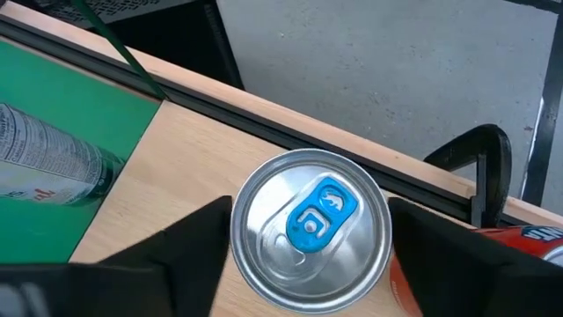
1. Checking: how far is the blue-tabbed can at (310, 231) from my camera right now (centimeters)? Reply in plain English.
It's about 9cm away.
